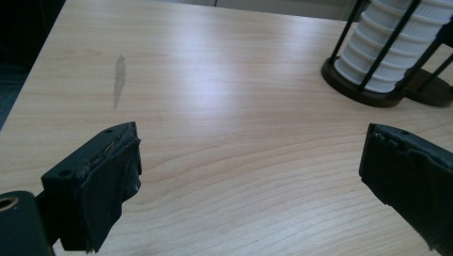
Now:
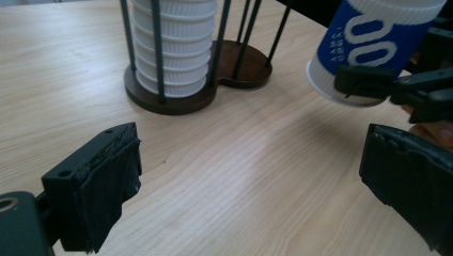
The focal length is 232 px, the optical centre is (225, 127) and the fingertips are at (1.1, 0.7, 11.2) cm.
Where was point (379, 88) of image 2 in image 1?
out of view
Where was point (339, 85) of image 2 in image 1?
out of view
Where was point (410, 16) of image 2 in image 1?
out of view
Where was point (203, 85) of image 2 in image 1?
[392, 89]
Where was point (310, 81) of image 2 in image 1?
out of view
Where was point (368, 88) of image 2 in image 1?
out of view
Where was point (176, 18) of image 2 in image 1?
[419, 18]
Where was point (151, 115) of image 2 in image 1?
[346, 99]
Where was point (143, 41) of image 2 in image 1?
[367, 33]
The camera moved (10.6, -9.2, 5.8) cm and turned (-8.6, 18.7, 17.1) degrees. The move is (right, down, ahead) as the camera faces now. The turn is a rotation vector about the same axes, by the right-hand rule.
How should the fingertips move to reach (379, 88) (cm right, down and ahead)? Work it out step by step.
Same point in image 1: out of view, so can't triangulate
Depth by eye ≈ 17.2 cm
Right of the camera ≈ 11.6 cm
Down from the camera ≈ -3.0 cm
From the fingertips = (right, down, depth) - fingertips = (11.6, -3.0, 17.2) - (1.1, 0.7, 11.2) = (10.5, -3.7, 6.0) cm
Between the fingers? no
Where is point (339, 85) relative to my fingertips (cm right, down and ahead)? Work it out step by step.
Same point in image 1: out of view, so can't triangulate
Depth by eye ≈ 18.6 cm
Right of the camera = (x - centre x) · depth / focal length = (339 - 225) · 18.6 / 232 = 9.1 cm
Down from the camera = (y - centre y) · depth / focal length = (85 - 127) · 18.6 / 232 = -3.4 cm
From the fingertips = (right, down, depth) - fingertips = (9.1, -3.4, 18.6) - (1.1, 0.7, 11.2) = (8.0, -4.1, 7.4) cm
Between the fingers? no
